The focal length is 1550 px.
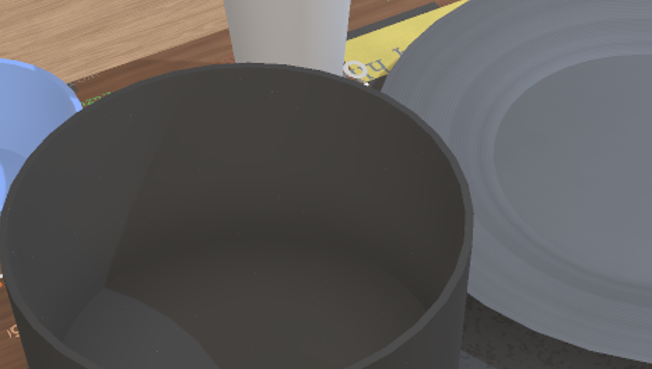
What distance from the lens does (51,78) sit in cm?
70.3

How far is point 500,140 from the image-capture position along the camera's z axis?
716 millimetres

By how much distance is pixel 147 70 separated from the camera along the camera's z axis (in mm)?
764

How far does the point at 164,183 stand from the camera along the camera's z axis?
64.4cm

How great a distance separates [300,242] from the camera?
26.39 inches

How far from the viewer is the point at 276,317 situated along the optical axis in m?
0.639

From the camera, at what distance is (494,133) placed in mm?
719

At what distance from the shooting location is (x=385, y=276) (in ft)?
2.150

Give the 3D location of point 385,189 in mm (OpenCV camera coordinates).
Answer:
(24, 2, 627)

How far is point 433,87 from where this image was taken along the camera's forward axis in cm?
73.0

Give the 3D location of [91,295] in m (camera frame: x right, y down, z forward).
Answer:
(-0.098, 0.047, 0.647)

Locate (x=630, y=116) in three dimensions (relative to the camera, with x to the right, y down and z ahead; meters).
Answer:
(0.142, -0.032, 0.726)
